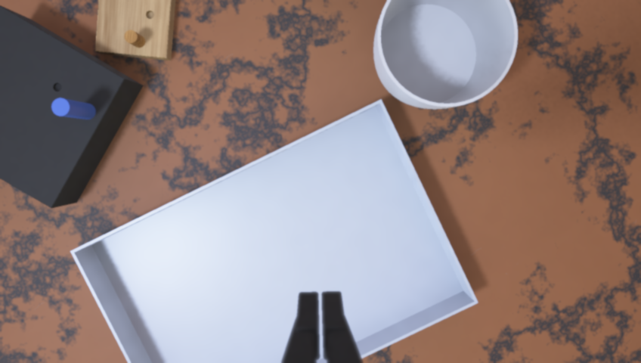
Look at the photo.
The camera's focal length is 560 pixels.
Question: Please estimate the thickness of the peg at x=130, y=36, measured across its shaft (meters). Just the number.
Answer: 0.01

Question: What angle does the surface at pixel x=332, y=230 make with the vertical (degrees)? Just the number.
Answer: 90

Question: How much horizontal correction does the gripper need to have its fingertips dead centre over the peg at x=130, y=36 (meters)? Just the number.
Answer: 0.19

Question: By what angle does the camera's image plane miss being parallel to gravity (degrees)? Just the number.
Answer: 87

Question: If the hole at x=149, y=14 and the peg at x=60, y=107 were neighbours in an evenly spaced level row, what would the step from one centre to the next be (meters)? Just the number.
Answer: 0.09

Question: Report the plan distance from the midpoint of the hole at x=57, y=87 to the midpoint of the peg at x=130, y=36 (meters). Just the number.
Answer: 0.06

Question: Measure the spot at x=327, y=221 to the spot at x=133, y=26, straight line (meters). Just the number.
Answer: 0.22

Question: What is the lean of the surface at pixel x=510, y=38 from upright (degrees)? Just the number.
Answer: 1

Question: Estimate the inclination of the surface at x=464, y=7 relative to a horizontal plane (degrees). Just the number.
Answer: 84

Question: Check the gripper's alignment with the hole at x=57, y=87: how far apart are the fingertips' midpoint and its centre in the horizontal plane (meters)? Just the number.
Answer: 0.21

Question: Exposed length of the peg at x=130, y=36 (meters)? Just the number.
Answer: 0.02

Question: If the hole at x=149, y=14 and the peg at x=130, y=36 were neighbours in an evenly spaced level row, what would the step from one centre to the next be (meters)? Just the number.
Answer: 0.02

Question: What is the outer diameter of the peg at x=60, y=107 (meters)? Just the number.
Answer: 0.01

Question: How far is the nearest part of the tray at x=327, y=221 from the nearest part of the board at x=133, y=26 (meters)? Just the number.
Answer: 0.10

